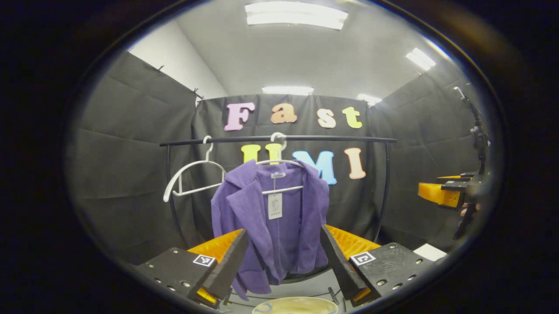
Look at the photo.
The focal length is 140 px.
[request] nearer the camera? the point at (x=198, y=108) or the purple jacket at pixel (x=273, y=222)
Use a full sentence.
[reply] From the camera's viewpoint, the closer of the point at (x=198, y=108) and the purple jacket at pixel (x=273, y=222) is the purple jacket at pixel (x=273, y=222).
[request] I want to know how far the black rail at pixel (x=303, y=138) is from the camera. Use a full sentence.
[reply] The black rail at pixel (x=303, y=138) sits 0.441 m from the camera.
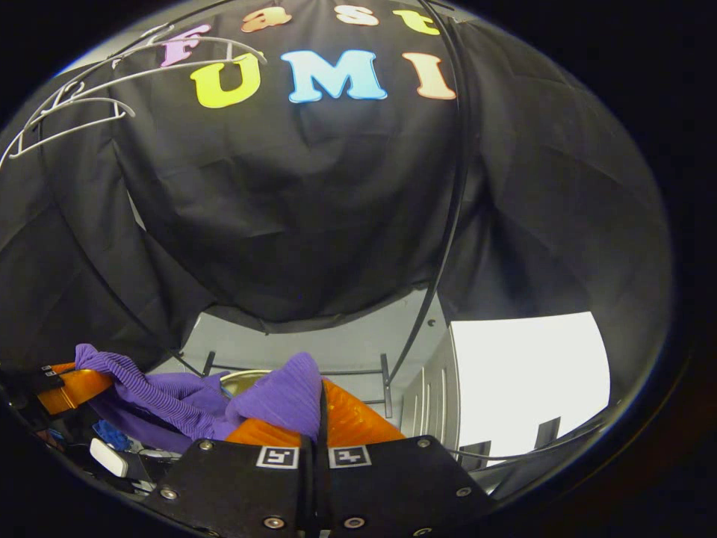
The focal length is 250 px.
[request] nearer the camera? the low crossbar at pixel (x=354, y=373) or the point at (x=400, y=161)
Use a full sentence.
[reply] From the camera's viewpoint, the closer of the low crossbar at pixel (x=354, y=373) and the point at (x=400, y=161) is the point at (x=400, y=161).
[request] I want to know how far the point at (x=275, y=302) is from the camera. Use a full sentence.
[reply] The point at (x=275, y=302) sits 1.083 m from the camera.
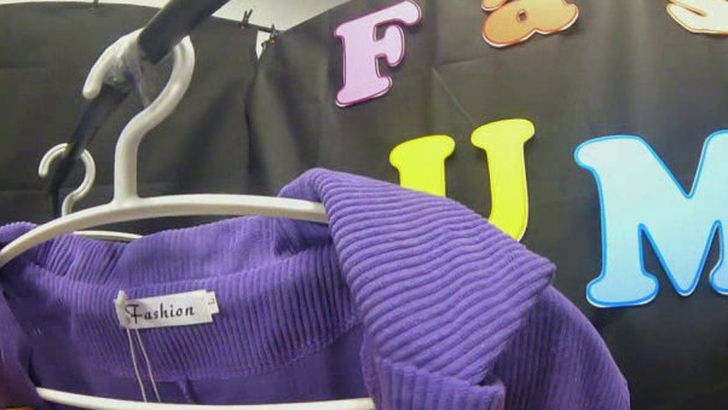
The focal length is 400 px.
[request] nearer the camera? the point at (x=606, y=321) or the point at (x=236, y=169)
Use a full sentence.
[reply] From the camera's viewpoint, the closer of the point at (x=606, y=321) and the point at (x=236, y=169) is the point at (x=606, y=321).
[request] I want to know how far the point at (x=666, y=113) is from the camera. Use a full sentence.
[reply] The point at (x=666, y=113) sits 0.490 m from the camera.
